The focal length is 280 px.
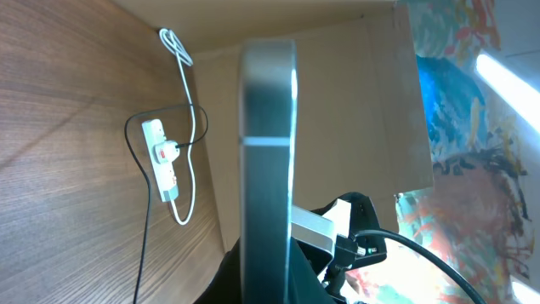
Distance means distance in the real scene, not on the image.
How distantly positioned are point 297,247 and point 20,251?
427 mm

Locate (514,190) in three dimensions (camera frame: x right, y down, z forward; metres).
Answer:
(1.955, 0.305, 2.171)

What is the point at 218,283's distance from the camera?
6.1cm

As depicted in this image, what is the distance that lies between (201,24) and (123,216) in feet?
1.867

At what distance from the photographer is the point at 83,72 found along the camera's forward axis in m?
0.491

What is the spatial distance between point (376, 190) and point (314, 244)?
85.6cm

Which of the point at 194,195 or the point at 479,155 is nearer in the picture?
the point at 194,195

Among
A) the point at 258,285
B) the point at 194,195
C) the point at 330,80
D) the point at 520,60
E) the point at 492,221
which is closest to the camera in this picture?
the point at 258,285

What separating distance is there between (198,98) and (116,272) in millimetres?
674

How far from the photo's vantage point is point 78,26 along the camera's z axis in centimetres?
49.7

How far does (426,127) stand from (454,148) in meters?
1.658

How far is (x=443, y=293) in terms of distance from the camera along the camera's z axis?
2.331 metres

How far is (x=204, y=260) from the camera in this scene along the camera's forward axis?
87.1 cm

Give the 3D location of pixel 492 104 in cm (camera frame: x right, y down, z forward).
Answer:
(175.9, -37.6, 214.8)

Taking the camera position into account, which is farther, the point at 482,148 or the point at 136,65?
the point at 482,148

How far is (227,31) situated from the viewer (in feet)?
2.870

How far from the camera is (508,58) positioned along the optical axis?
209.4cm

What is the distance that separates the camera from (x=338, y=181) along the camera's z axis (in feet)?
3.131

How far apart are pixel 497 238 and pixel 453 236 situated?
323 millimetres

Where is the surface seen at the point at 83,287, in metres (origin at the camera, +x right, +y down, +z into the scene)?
(-0.291, 0.211, 0.425)

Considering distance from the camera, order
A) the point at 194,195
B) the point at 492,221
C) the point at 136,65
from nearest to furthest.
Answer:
the point at 136,65, the point at 194,195, the point at 492,221

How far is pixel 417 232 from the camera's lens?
2.320 meters
